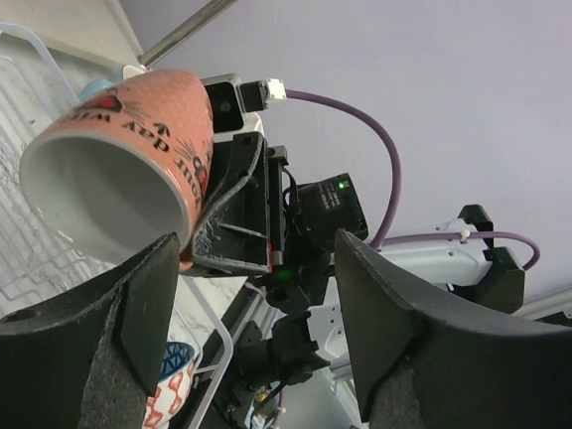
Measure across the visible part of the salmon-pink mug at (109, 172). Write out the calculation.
True size ≈ 7.7 cm
Endpoints: (22, 191), (212, 151)
Size in pixels = √((212 - 22)² + (191 - 151)²) = 194 px
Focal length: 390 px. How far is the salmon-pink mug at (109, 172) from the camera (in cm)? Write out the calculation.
Distance = focal length × true size / size in pixels = 390 × 7.7 / 194 = 15.5 cm
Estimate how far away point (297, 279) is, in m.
0.372
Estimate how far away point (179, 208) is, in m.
0.168
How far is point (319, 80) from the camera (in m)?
0.765
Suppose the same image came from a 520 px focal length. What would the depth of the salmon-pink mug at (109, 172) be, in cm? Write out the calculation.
Distance = focal length × true size / size in pixels = 520 × 7.7 / 194 = 20.6 cm
